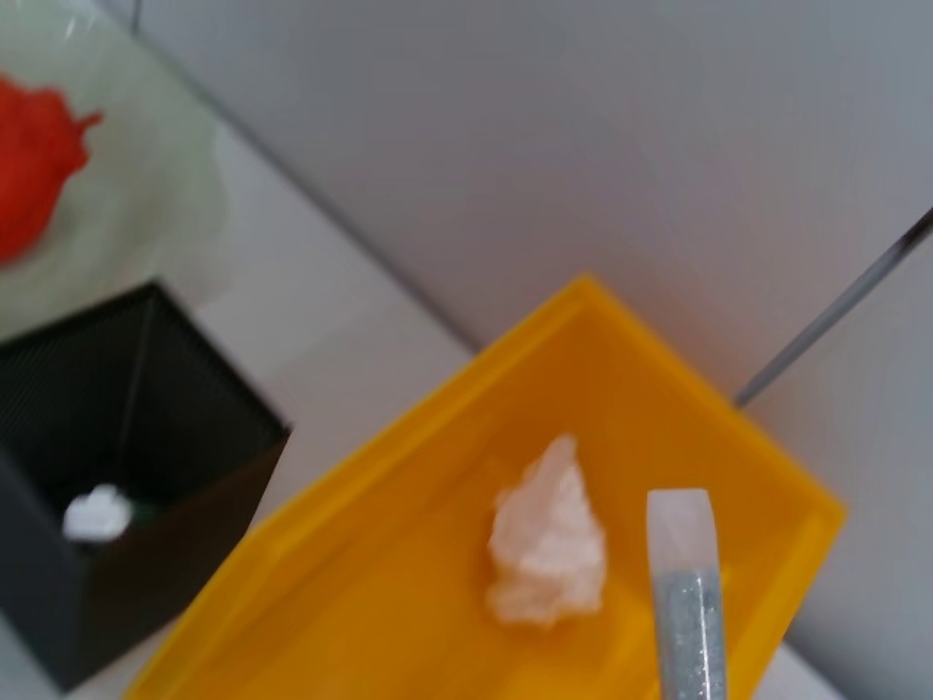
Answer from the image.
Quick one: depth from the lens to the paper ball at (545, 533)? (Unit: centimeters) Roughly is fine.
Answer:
The camera is 37 centimeters from the paper ball at (545, 533).
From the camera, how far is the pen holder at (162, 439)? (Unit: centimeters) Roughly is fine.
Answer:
33 centimeters.
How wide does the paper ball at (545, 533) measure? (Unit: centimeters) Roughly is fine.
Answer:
My estimate is 5 centimeters.
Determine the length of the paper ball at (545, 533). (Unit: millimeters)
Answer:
Around 75 millimeters, longest side.
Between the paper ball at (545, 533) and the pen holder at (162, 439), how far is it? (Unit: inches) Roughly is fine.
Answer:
About 6 inches apart.
